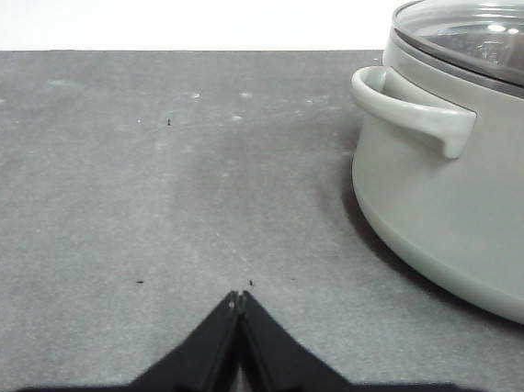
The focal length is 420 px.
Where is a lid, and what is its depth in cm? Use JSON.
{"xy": [477, 36], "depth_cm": 32.6}
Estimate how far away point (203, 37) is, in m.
0.688
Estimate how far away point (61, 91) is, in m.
0.529
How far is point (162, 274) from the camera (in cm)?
27.8
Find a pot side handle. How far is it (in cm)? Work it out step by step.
Pixel: (373, 95)
Edges: (352, 76), (467, 138)
Span in the image = √((467 − 352)² + (138 − 76)²) = 131 px
True span ≈ 6.7 cm
Depth = focal length × true span ÷ span in the image = 420 × 6.7 ÷ 131 = 21.5 cm
